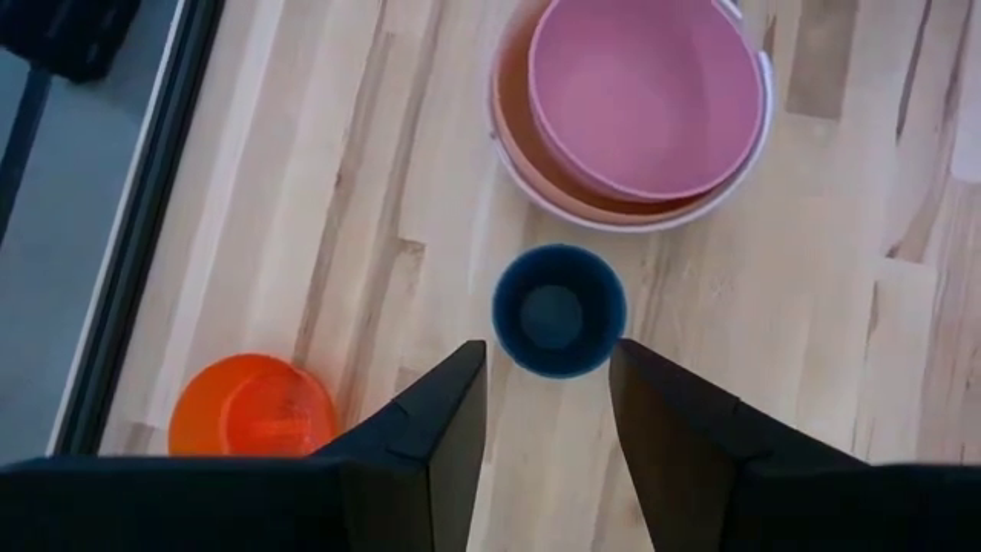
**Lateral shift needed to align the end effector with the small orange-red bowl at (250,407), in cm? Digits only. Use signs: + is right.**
-21.0

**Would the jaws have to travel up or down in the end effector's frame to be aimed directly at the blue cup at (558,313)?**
down

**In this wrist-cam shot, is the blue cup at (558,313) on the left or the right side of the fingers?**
right

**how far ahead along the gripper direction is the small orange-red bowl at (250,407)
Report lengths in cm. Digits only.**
24.4

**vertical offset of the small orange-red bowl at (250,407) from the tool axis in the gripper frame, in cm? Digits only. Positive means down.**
17.8

